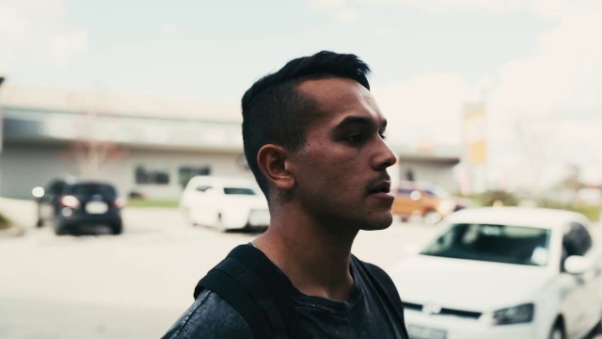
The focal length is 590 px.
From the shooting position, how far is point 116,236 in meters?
17.5

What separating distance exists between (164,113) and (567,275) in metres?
41.2

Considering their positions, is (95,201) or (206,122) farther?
(206,122)

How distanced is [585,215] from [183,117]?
2803 centimetres

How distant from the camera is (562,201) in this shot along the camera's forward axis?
107 feet

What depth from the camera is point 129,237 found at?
17.3m

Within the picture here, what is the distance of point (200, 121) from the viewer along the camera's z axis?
45.0m

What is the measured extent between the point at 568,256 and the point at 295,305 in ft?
19.3

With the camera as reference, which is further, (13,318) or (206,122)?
(206,122)

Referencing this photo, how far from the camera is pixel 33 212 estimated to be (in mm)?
26719

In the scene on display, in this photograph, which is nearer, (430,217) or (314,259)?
(314,259)

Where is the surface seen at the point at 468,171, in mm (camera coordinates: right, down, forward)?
(11615, 163, 41125)

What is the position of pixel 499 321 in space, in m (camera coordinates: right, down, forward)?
(1.68, 1.28, 5.02)

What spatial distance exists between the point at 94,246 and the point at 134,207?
726 inches

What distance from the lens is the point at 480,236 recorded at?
22.1 feet

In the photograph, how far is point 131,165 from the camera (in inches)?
1615

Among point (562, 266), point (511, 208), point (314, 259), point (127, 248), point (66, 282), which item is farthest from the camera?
point (127, 248)

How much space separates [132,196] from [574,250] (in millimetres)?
36796

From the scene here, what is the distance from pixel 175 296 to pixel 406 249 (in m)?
3.83

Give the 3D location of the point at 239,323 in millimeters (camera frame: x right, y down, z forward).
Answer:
(-119, 297, 1148)

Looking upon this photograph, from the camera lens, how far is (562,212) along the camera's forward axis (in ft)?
23.3

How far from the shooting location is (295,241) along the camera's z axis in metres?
1.44

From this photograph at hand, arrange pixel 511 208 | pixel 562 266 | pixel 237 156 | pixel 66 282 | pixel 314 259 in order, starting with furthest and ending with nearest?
pixel 237 156 > pixel 66 282 > pixel 511 208 > pixel 562 266 > pixel 314 259
